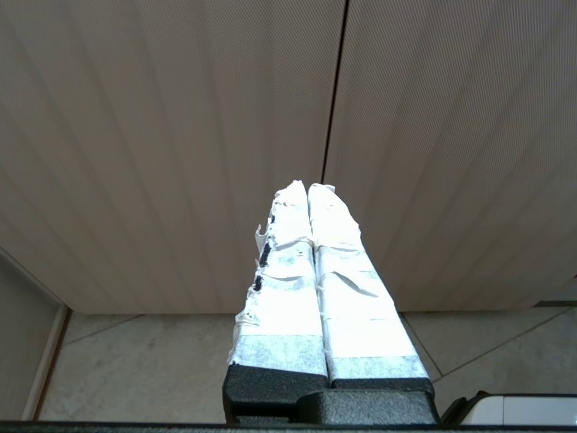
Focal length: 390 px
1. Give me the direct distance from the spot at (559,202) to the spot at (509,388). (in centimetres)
41.6 cm
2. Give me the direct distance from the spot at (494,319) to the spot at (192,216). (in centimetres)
63.9 cm
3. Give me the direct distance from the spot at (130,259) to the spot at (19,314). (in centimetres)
25.5 cm
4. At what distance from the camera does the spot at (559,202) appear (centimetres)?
45.6 cm
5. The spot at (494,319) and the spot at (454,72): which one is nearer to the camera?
the spot at (454,72)
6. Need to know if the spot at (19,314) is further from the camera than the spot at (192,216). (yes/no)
yes
